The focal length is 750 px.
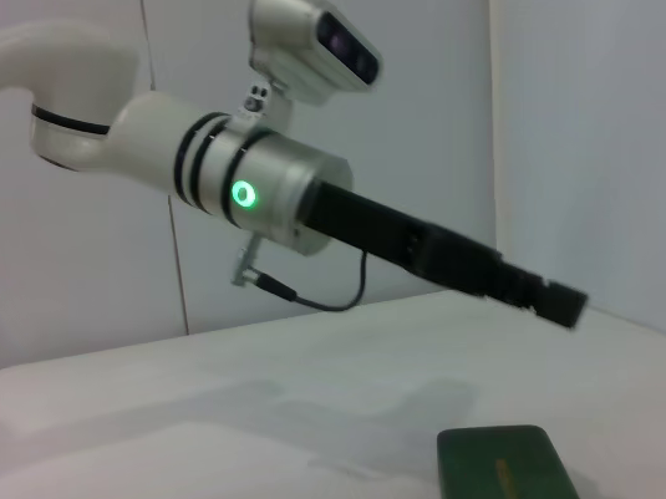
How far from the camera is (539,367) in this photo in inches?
24.89

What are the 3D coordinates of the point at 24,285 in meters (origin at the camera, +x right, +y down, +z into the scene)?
(-0.289, 0.034, 0.722)

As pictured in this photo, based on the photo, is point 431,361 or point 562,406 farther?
point 431,361

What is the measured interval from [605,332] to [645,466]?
0.262 meters

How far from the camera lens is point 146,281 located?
765 mm

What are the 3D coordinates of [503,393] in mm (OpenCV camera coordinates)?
(133, 113, 586)

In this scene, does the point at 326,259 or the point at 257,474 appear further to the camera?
the point at 326,259

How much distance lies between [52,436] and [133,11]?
15.07 inches

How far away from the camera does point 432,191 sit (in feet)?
2.863

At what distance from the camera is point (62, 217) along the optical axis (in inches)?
28.37

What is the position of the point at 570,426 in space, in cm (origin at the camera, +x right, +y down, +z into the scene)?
(16.5, 12.3, 52.1)

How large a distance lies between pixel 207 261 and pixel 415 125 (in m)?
0.276

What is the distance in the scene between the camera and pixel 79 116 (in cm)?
42.3

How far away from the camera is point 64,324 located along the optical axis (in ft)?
2.443

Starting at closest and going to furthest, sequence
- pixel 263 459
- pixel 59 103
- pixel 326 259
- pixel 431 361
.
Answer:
pixel 59 103 < pixel 263 459 < pixel 431 361 < pixel 326 259

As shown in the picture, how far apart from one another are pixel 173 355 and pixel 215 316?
0.084 m

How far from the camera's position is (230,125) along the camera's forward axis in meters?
0.403

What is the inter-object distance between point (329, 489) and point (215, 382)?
0.214 meters

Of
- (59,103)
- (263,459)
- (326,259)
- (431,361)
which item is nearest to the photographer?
(59,103)

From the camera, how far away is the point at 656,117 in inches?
25.52

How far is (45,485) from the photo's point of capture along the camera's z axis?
49.2 cm

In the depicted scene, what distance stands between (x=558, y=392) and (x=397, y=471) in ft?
0.548

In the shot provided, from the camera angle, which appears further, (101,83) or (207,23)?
(207,23)
